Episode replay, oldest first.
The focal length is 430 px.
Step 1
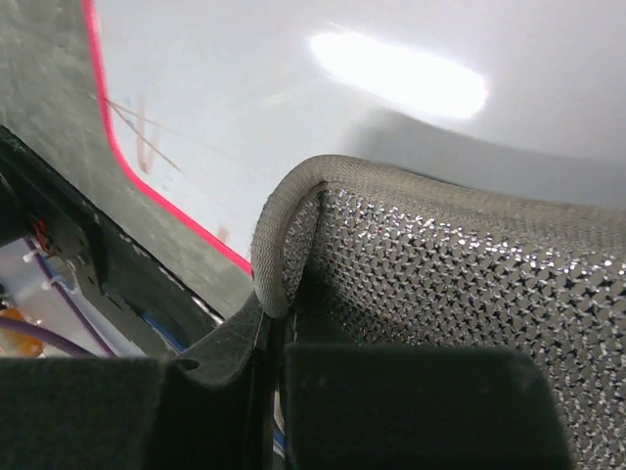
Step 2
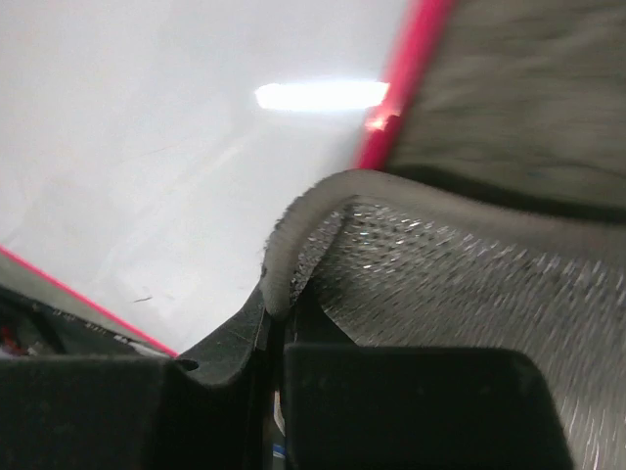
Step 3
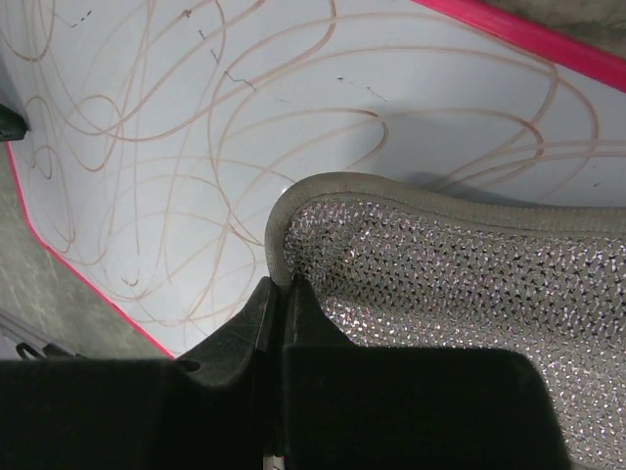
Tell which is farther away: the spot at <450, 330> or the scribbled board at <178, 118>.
the scribbled board at <178, 118>
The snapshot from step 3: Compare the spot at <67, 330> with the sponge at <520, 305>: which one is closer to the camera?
the sponge at <520, 305>
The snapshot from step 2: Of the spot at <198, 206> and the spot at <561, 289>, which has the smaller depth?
the spot at <561, 289>
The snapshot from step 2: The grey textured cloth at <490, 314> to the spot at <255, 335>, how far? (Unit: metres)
0.056 metres
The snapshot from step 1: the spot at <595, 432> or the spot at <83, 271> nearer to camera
the spot at <595, 432>
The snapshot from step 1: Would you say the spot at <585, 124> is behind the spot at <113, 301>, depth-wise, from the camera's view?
no
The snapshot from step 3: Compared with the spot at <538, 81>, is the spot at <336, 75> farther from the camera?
yes
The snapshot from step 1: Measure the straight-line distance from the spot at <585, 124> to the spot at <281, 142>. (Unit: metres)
0.080 metres
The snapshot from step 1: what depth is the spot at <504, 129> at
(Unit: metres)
0.089 metres
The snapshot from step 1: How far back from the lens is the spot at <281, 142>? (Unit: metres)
0.131 metres
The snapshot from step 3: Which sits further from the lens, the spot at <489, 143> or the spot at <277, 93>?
the spot at <277, 93>
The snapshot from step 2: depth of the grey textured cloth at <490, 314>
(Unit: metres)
0.102 metres
